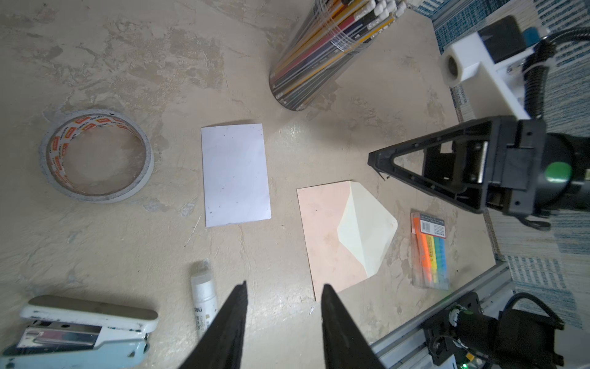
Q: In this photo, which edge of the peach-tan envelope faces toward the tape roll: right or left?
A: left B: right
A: A
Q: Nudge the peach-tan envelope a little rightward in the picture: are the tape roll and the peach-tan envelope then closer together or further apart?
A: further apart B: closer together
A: A
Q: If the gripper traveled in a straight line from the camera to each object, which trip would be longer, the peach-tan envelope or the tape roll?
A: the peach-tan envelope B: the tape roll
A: A
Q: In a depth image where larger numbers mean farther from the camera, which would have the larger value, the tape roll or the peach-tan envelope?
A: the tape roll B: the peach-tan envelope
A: B
